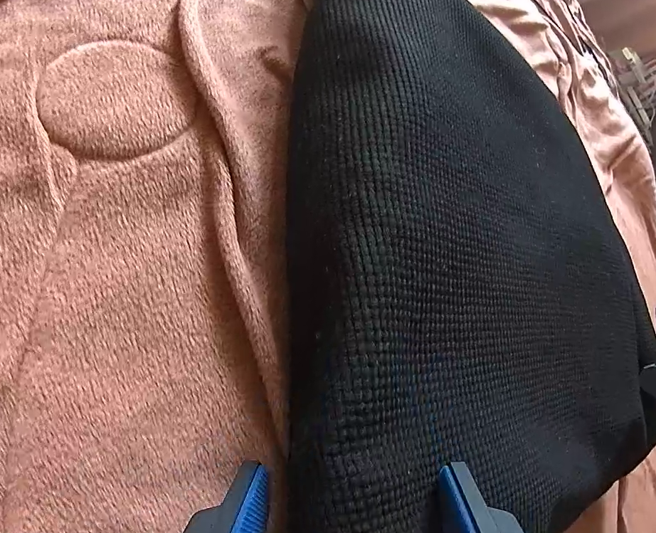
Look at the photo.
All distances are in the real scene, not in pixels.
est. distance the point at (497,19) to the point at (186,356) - 17.9 in.
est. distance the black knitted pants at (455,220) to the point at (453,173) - 0.7 in.
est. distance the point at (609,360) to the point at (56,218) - 9.6 in.
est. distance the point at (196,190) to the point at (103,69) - 2.1 in.
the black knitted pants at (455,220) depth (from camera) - 5.3 in.
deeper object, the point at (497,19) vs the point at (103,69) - The point at (497,19).
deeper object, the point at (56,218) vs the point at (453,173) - The point at (453,173).
